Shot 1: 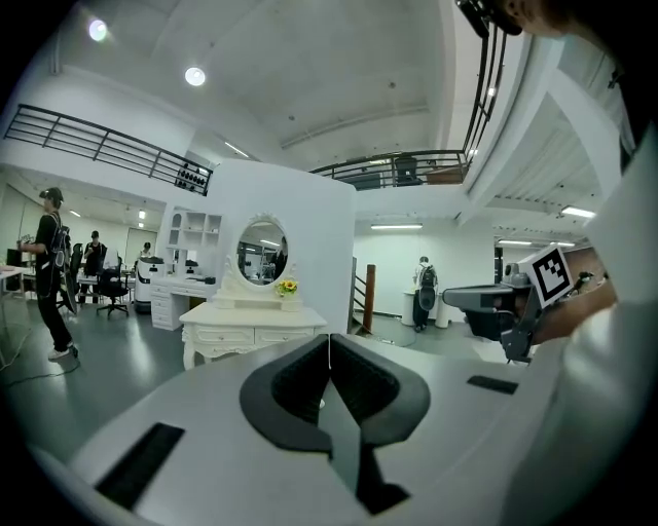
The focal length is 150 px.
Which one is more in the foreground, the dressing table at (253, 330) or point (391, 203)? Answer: dressing table at (253, 330)
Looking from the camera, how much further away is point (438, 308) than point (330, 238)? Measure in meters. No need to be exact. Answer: 1.5
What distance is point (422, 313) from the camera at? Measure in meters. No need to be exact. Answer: 2.9
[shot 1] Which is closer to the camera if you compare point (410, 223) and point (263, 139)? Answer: point (410, 223)
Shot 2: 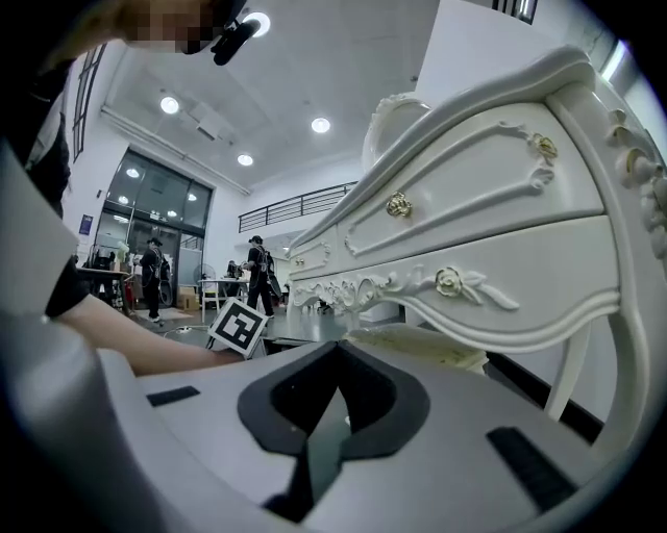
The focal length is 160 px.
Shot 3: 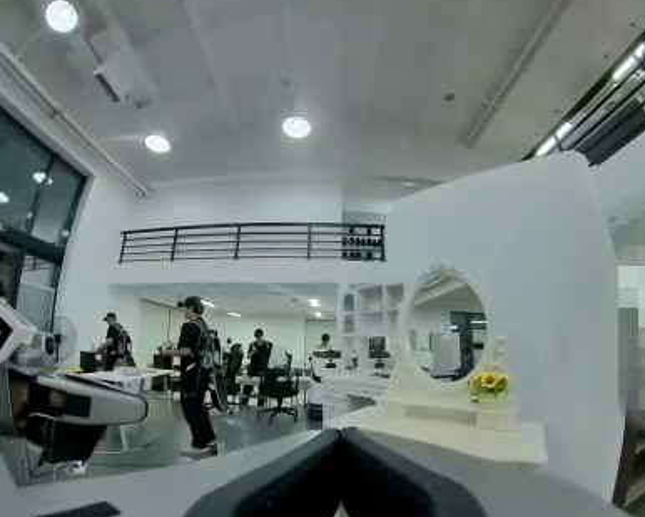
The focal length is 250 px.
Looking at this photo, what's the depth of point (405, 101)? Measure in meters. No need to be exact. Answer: 4.8
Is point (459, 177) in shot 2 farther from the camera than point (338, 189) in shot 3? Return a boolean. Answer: False
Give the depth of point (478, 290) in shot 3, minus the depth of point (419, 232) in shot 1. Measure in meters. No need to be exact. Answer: -2.5
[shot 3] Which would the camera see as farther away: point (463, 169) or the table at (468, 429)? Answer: point (463, 169)
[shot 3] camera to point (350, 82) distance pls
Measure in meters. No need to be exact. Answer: 4.5
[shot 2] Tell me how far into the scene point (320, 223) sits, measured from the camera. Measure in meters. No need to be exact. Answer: 0.4
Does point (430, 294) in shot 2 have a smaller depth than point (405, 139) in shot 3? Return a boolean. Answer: True
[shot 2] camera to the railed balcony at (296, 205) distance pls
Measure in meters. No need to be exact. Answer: 5.0
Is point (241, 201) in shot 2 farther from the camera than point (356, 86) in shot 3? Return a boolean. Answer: True
